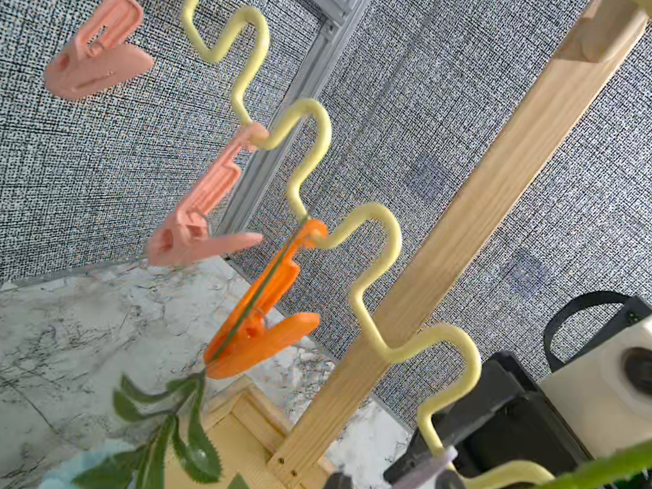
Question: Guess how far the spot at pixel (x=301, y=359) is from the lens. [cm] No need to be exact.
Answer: approximately 68 cm

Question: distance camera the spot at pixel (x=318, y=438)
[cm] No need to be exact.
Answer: approximately 45 cm

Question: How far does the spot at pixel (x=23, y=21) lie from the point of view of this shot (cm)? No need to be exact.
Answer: approximately 40 cm

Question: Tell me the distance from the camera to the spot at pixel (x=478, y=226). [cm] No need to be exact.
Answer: approximately 34 cm

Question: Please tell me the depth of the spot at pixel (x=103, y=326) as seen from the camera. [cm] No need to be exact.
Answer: approximately 53 cm

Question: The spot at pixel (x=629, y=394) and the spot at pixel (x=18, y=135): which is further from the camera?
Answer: the spot at pixel (x=18, y=135)

